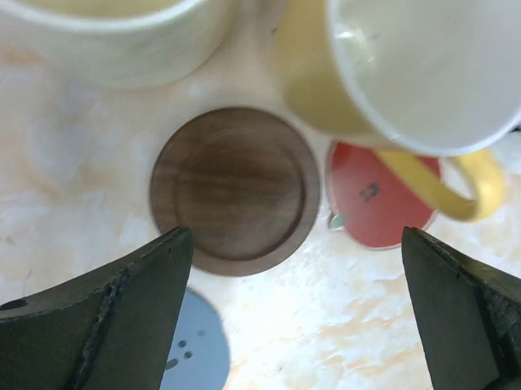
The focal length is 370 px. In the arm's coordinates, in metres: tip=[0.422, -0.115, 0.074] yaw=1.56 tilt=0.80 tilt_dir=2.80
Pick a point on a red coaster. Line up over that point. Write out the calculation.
Red coaster: pixel (378, 207)
Going straight down, the gripper lands at: (264, 213)
Error right in the picture ≈ 0.073 m
Error up in the picture ≈ -0.001 m
Picture right, in the arm's axes = (cos(yaw), sin(yaw)) = (cos(1.56), sin(1.56)) = (0.011, 1.000)
Picture up, in the arm's axes = (-sin(yaw), cos(yaw)) = (-1.000, 0.011)
Move = error right × picture right + error up × picture up = 0.073 × (0.011, 1.000) + (-0.001) × (-1.000, 0.011) = (0.002, 0.073) m
Target = tip + move = (0.422, -0.115) + (0.002, 0.073) = (0.424, -0.042) m
Length of the move = √(0.002² + 0.073²) = 0.073 m
Lined up before the move (within 0.02 m)? 0.073 ≥ 0.02, so no
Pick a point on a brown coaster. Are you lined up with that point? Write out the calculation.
Brown coaster: pixel (235, 176)
Going straight down, the gripper lands at: (264, 213)
Error right in the picture ≈ -0.015 m
Error up in the picture ≈ 0.021 m
Picture right, in the arm's axes = (cos(yaw), sin(yaw)) = (cos(1.56), sin(1.56)) = (0.011, 1.000)
Picture up, in the arm's axes = (-sin(yaw), cos(yaw)) = (-1.000, 0.011)
Move = error right × picture right + error up × picture up = -0.015 × (0.011, 1.000) + 0.021 × (-1.000, 0.011) = (-0.021, -0.015) m
Target = tip + move = (0.422, -0.115) + (-0.021, -0.015) = (0.401, -0.130) m
Length of the move = √((-0.021)² + (-0.015)²) = 0.026 m
Lined up (within 0.02 m)? 0.026 ≥ 0.02, so no
